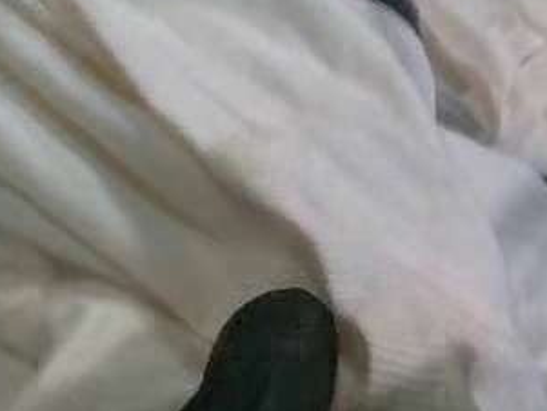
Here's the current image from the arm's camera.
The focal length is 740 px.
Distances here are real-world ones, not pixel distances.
the spot at (402, 366) ↔ the spot at (113, 395) distance = 1.8 inches
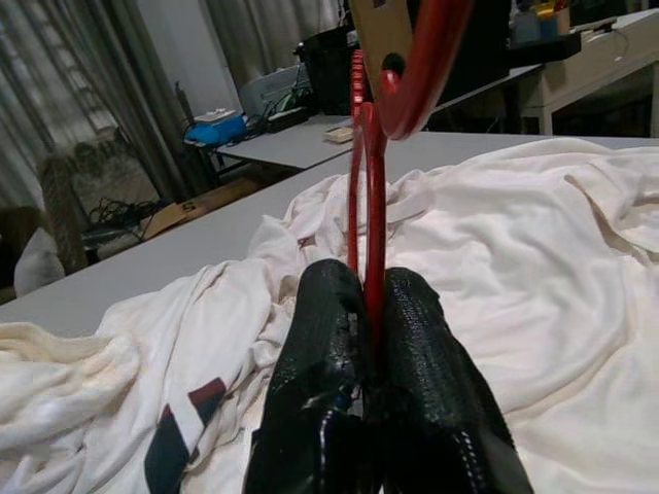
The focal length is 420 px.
the spot at (239, 143) ↔ the spot at (446, 286) distance = 46.1 inches
